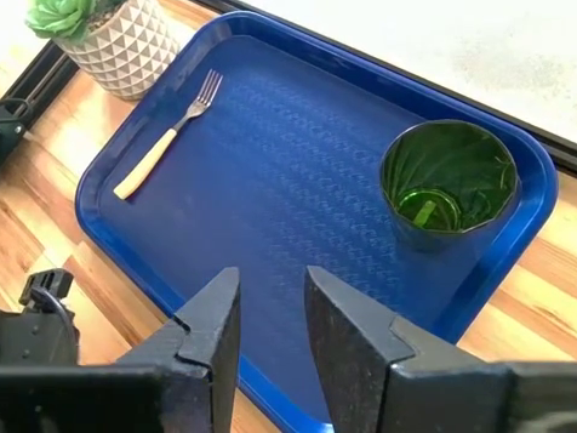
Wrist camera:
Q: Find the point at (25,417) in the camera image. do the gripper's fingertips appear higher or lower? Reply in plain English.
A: In the camera image, the gripper's fingertips appear higher than the point at (25,417).
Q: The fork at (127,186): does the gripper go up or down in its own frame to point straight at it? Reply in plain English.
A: To aim directly at the fork at (127,186), the end effector must shift, in its own frame, down.
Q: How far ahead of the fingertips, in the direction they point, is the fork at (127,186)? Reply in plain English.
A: The axial distance from the jaws to the fork at (127,186) is 38.5 centimetres.
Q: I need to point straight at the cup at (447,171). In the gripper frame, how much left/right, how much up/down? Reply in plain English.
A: The sideways and vertical offset from the gripper's axis to the cup at (447,171) is 17.0 centimetres to the right and 2.8 centimetres down.
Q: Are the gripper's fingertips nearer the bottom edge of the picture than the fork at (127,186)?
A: Yes.
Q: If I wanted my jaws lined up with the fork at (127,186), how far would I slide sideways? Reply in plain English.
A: The off-center distance of the fork at (127,186) from the gripper centerline is 15.2 centimetres to the left.
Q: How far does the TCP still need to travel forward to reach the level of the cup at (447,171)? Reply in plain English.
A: Ignoring sideways offset, the cup at (447,171) is ahead of the fingertips along the tool axis by 23.7 centimetres.
